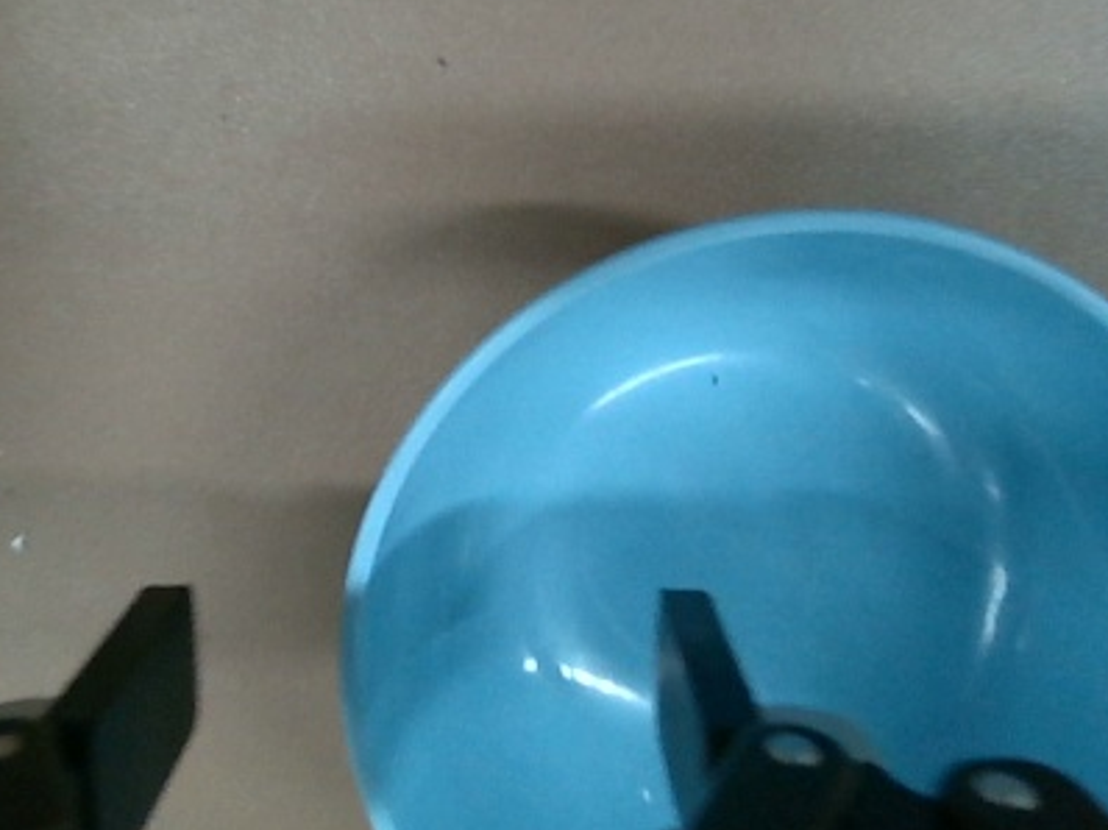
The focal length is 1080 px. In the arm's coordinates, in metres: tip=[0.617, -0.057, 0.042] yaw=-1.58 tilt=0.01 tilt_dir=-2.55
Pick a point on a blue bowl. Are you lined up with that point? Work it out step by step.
Blue bowl: at (967, 519)
Going straight down, the gripper lands at: (427, 638)
Error right in the image ≈ 0.096 m
Error up in the image ≈ 0.013 m
Image right, in the arm's axes = (cos(yaw), sin(yaw)) = (cos(-1.58), sin(-1.58)) = (-0.009, -1.000)
Image up, in the arm's axes = (-sin(yaw), cos(yaw)) = (1.000, -0.009)
Move = error right × image right + error up × image up = 0.096 × (-0.009, -1.000) + 0.013 × (1.000, -0.009) = (0.012, -0.096) m
New position = tip + move = (0.617, -0.057) + (0.012, -0.096) = (0.629, -0.153) m
Distance to move = √(0.012² + (-0.096)²) = 0.097 m
Lined up (within 0.02 m)? 0.097 ≥ 0.02, so no
